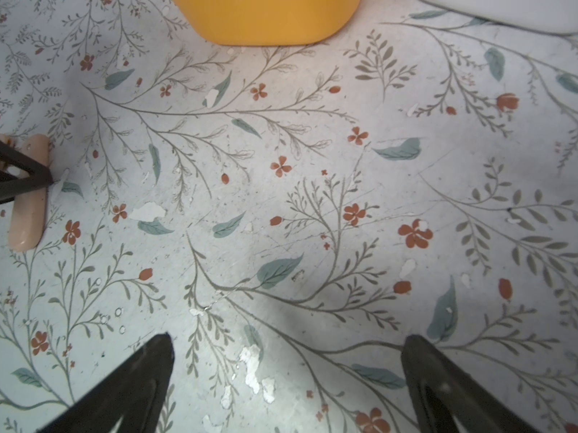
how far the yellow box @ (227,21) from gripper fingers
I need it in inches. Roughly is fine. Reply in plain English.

Something like 8 inches.

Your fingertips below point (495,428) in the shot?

No.

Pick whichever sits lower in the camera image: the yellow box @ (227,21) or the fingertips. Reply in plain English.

The fingertips are lower in the camera image.

